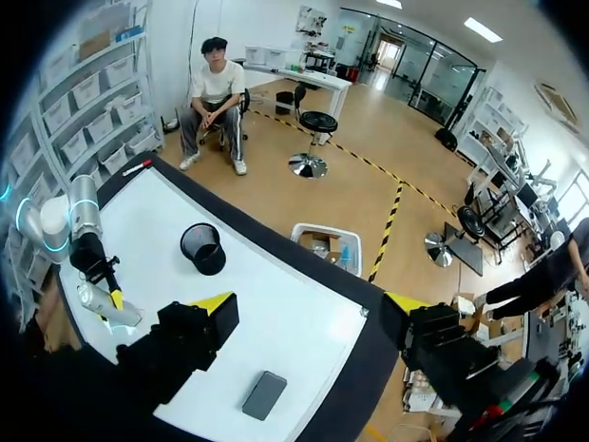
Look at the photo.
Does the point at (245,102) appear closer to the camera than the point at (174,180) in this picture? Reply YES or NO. NO.
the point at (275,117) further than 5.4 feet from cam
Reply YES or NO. YES.
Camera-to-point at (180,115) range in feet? 4.7
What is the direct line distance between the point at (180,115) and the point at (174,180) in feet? 4.4
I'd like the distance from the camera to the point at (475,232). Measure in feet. 3.5
